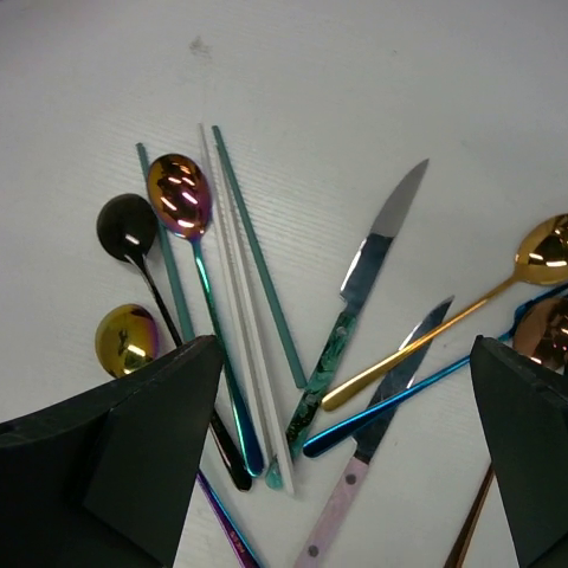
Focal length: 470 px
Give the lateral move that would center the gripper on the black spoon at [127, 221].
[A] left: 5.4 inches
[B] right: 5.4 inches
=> [A] left: 5.4 inches
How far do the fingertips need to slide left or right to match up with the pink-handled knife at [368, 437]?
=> Right: 0.6 inches.
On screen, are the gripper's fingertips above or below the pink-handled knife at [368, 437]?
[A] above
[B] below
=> [A] above
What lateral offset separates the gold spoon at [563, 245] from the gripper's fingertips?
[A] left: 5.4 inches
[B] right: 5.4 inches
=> [B] right: 5.4 inches
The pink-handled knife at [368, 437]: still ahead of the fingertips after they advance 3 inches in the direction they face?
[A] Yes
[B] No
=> [B] No
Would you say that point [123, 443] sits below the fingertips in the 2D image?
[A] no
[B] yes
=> [B] yes
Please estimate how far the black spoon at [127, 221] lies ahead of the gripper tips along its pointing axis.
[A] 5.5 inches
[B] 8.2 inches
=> [A] 5.5 inches
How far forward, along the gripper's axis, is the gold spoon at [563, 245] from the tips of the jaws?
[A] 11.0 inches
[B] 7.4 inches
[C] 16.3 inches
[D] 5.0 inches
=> [D] 5.0 inches
